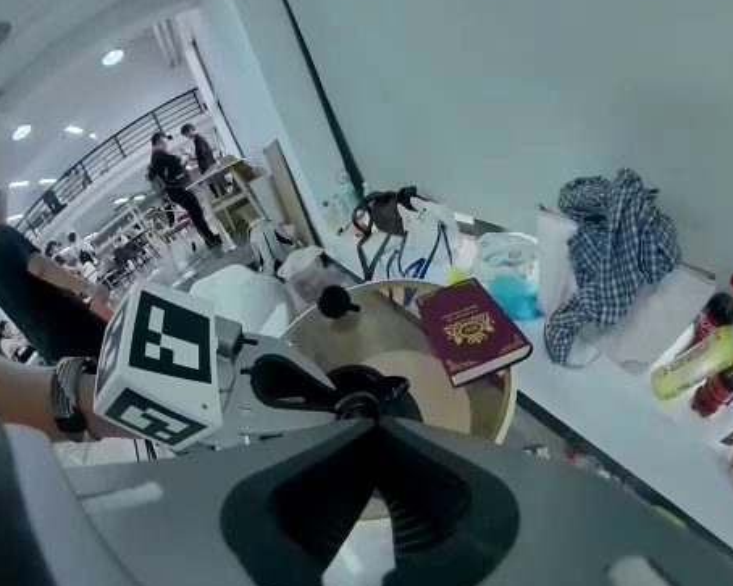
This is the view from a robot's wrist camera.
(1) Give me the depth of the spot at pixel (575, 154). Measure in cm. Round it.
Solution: 36 cm
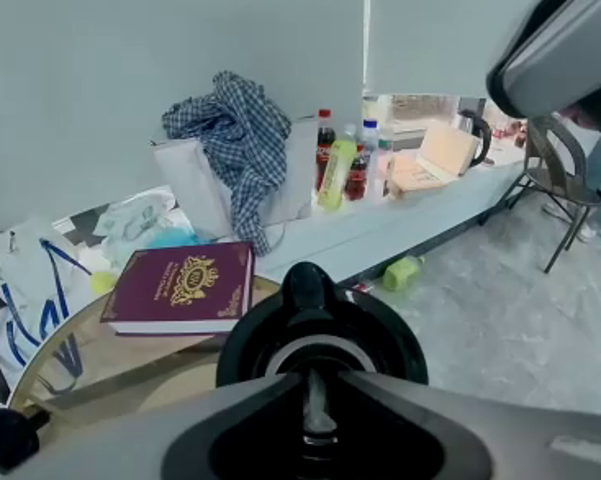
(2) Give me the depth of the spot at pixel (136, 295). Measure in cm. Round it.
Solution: 34 cm
